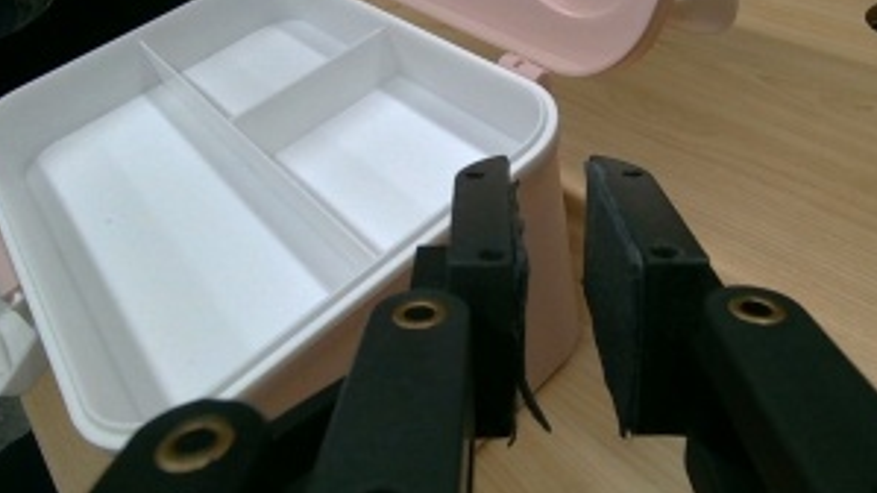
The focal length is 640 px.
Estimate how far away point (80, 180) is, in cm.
26.9
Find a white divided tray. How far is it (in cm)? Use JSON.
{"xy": [218, 171], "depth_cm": 25.5}
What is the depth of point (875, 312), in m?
0.274
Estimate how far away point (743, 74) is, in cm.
40.1
